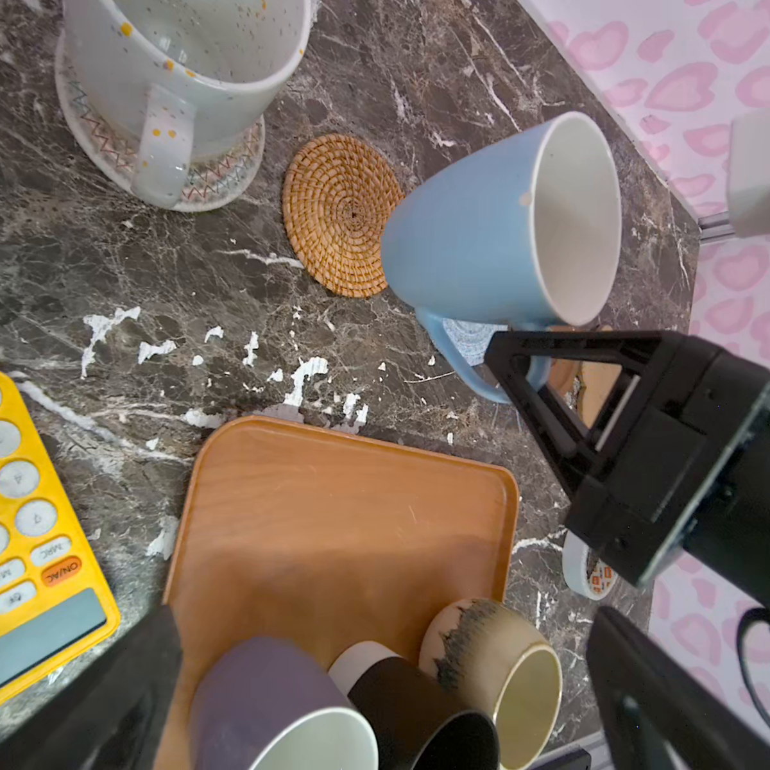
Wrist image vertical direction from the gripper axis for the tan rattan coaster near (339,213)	Up
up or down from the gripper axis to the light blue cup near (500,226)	Up
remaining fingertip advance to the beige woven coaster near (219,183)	22.2 cm
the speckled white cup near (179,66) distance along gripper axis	13.3 cm
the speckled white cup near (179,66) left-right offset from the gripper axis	Left 7.2 cm
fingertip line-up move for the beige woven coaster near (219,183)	Left 9.2 cm / up 7.2 cm
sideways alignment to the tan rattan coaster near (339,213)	Left 2.4 cm
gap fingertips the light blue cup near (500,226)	14.4 cm
